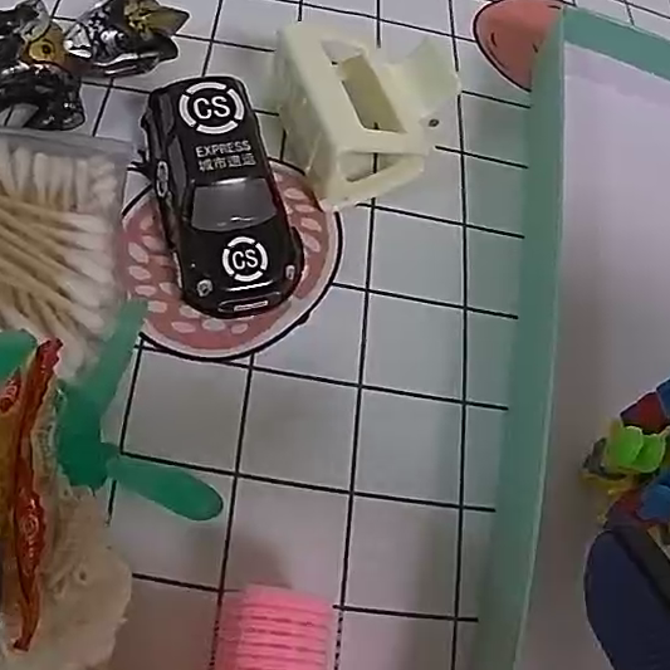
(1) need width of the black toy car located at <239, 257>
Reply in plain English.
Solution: About 0.031 metres, judging by the image.
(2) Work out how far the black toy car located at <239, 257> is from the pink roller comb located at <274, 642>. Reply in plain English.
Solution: About 0.094 metres, straight-line.
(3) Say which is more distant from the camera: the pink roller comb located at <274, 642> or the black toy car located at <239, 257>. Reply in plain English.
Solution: I think the black toy car.
